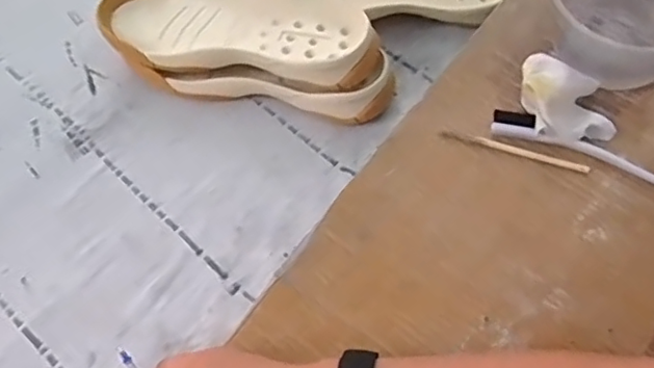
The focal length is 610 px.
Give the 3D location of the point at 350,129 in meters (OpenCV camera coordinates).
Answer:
(0.023, -0.049, 0.559)

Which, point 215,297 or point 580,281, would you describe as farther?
point 215,297

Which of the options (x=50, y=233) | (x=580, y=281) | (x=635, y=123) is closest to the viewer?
(x=580, y=281)

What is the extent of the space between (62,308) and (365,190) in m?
0.254

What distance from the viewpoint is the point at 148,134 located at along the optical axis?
1.892 feet

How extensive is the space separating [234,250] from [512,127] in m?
0.249

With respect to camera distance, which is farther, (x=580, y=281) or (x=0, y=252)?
(x=0, y=252)

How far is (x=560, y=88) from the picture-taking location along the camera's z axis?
48.5 centimetres

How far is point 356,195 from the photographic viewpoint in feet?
1.576

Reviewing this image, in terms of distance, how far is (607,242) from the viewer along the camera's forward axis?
0.437m

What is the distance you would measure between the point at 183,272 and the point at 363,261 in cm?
14.9

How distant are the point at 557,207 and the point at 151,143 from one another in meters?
0.357

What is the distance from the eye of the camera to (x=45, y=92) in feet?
2.002

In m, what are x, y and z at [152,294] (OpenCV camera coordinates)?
(-0.136, 0.088, 0.502)

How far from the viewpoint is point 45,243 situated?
538mm

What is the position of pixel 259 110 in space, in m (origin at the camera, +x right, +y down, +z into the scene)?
(-0.061, -0.067, 0.582)

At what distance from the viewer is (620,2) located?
0.538 m

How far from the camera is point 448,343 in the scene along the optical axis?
42.8cm

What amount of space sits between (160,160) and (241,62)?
11.2 cm

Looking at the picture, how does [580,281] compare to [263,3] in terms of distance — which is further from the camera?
[263,3]

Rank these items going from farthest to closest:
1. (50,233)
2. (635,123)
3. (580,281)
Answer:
(50,233) → (635,123) → (580,281)

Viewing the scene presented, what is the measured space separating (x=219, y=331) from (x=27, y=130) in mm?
269

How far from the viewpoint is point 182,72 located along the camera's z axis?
576 mm
